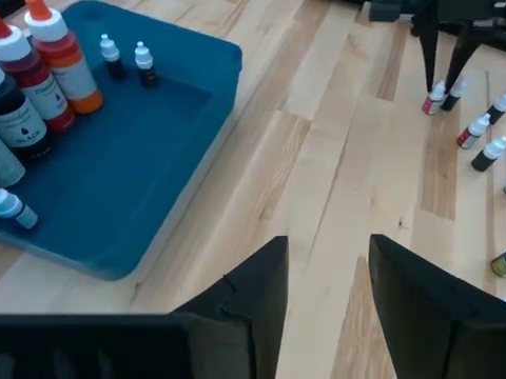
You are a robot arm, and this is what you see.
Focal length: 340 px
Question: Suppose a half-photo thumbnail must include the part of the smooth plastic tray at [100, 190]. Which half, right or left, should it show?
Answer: Left.

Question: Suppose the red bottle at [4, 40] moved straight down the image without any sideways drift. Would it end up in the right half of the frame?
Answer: No.

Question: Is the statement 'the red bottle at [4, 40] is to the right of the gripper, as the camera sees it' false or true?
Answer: False.

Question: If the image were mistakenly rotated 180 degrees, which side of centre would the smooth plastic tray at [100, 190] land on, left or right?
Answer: Right.

